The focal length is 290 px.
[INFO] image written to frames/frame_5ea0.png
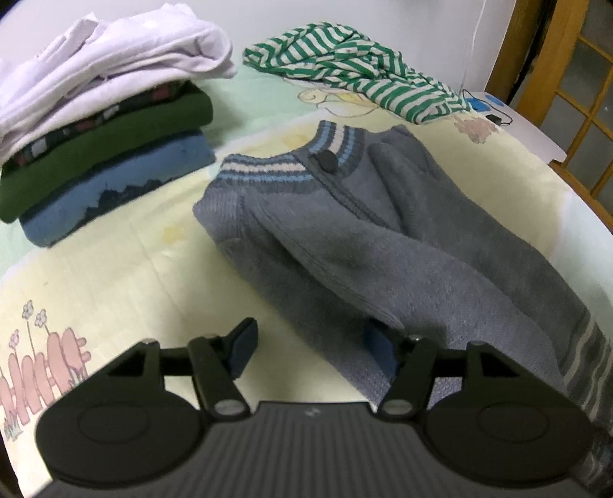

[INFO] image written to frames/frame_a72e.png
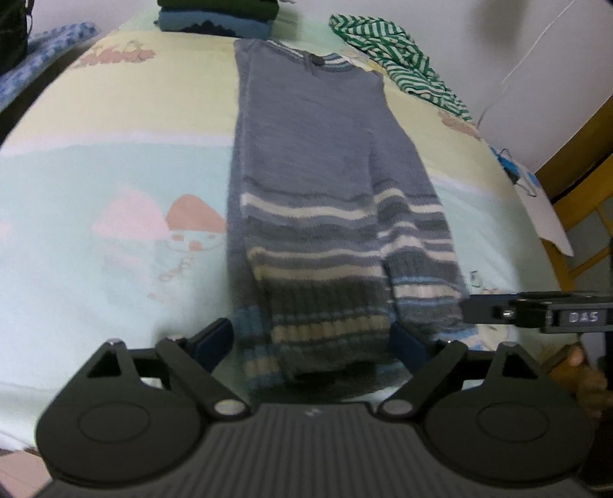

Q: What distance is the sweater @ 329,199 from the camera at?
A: 20.5 centimetres.
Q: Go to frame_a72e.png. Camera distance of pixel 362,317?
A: 16.4 centimetres.
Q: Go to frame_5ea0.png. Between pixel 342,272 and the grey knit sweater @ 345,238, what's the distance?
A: 2.5 centimetres.
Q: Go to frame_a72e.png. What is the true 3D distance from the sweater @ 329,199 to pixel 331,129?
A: 8.6 centimetres.
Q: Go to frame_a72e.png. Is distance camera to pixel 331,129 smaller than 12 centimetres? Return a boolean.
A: False
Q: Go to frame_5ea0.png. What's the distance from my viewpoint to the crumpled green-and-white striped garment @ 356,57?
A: 35.9 centimetres.
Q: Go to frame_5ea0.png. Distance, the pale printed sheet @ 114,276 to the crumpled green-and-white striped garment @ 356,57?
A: 42.6 centimetres.
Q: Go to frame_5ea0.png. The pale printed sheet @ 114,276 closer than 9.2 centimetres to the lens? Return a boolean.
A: False
